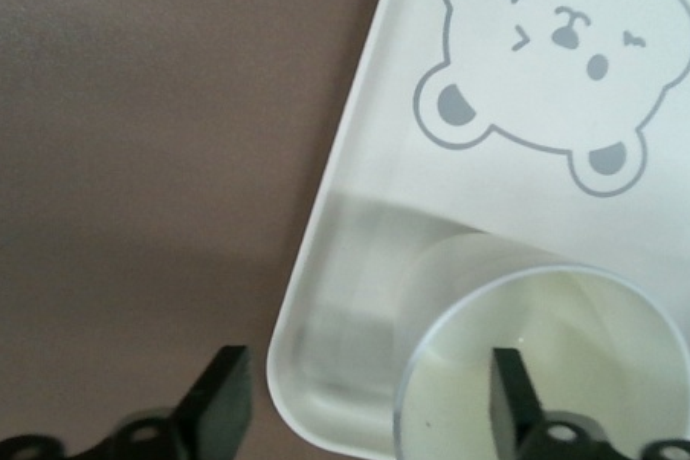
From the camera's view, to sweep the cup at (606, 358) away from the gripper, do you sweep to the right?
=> yes
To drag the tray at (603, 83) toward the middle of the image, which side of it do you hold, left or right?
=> left
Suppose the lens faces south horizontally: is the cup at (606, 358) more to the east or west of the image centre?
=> west
